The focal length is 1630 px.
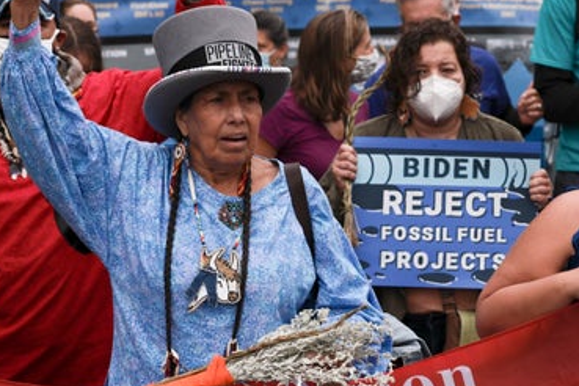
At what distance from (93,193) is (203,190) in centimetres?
26

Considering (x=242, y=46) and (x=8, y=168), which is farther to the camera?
(x=8, y=168)

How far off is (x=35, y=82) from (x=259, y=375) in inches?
32.2

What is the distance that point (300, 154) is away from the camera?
631 centimetres

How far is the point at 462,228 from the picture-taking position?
570 cm

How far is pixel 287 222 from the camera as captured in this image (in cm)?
385

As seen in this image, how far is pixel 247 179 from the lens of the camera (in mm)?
3888

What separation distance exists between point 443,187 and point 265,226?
1.97 metres

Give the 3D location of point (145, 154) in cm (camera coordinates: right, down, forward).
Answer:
(-34, -9, 386)

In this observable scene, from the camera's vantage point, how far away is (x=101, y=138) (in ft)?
12.5

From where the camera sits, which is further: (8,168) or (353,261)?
(8,168)

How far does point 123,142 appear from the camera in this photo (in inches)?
152

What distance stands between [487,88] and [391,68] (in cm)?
122

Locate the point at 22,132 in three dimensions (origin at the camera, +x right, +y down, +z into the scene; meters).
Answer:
(-0.60, -0.14, 3.66)

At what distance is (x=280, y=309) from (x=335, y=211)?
1858mm

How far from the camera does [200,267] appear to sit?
12.2ft

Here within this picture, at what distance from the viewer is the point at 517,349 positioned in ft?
12.6

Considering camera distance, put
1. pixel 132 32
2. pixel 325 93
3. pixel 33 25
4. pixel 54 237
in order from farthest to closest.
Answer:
pixel 132 32 → pixel 325 93 → pixel 54 237 → pixel 33 25

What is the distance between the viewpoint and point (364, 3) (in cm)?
1273

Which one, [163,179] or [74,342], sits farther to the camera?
[74,342]

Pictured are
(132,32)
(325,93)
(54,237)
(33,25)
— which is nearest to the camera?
(33,25)

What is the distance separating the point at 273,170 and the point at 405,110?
1.97 meters

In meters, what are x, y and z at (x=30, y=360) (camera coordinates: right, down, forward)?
(-0.81, 0.52, 5.07)
